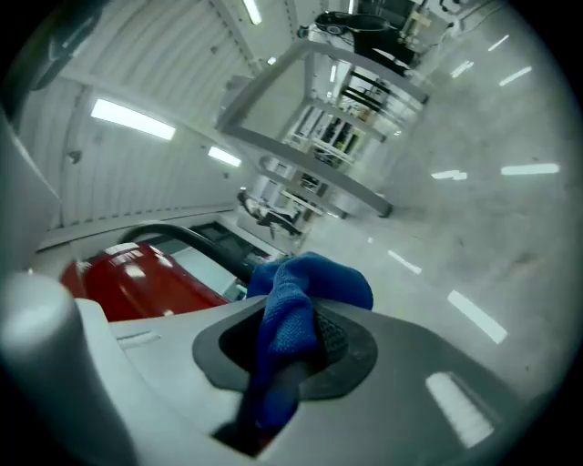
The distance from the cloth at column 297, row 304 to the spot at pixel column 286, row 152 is 0.5m.
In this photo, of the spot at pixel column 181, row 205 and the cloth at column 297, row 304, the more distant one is the spot at pixel column 181, row 205.
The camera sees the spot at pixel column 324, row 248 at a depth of 1.0m.
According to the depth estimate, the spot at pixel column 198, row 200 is 3.2m from the camera.
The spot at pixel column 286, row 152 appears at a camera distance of 0.4m.
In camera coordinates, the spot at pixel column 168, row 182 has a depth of 2.1m.
